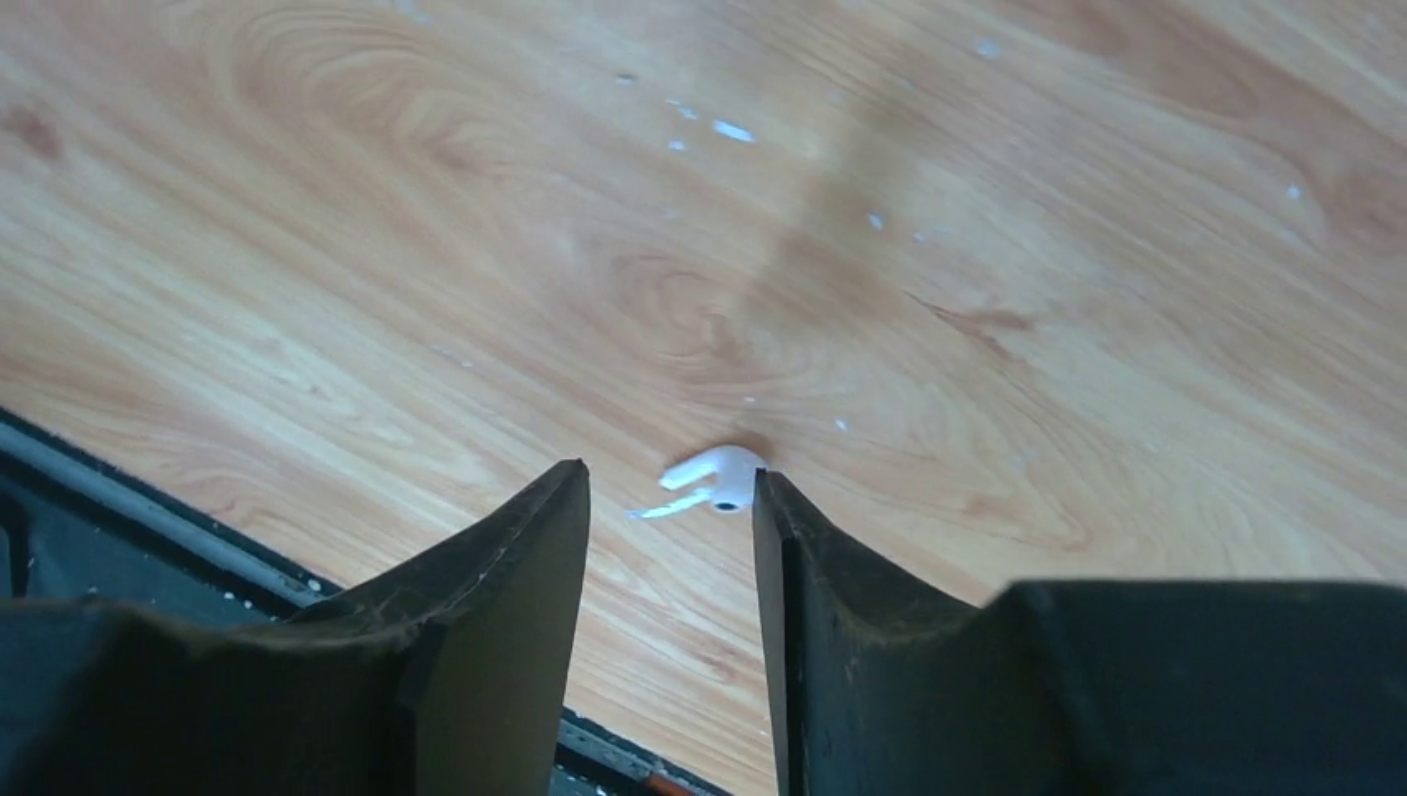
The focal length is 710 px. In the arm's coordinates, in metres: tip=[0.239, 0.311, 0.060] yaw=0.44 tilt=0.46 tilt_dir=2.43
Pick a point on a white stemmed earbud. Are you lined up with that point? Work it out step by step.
White stemmed earbud: at (730, 463)
Going straight down, the gripper lands at: (710, 382)
Gap right in the image ≈ 0.005 m
Gap up in the image ≈ -0.024 m
Image right, in the arm's axes = (cos(yaw), sin(yaw)) = (cos(0.44), sin(0.44)) = (0.905, 0.426)
Image up, in the arm's axes = (-sin(yaw), cos(yaw)) = (-0.426, 0.905)
Move = gap right · image right + gap up · image up = 0.005 · (0.905, 0.426) + (-0.024) · (-0.426, 0.905) = (0.015, -0.020) m
Goal = tip + move = (0.239, 0.311) + (0.015, -0.020) = (0.254, 0.291) m
Distance to move = √(0.015² + (-0.020)²) = 0.025 m
Lined up (within 0.02 m)? 0.025 ≥ 0.02, so no
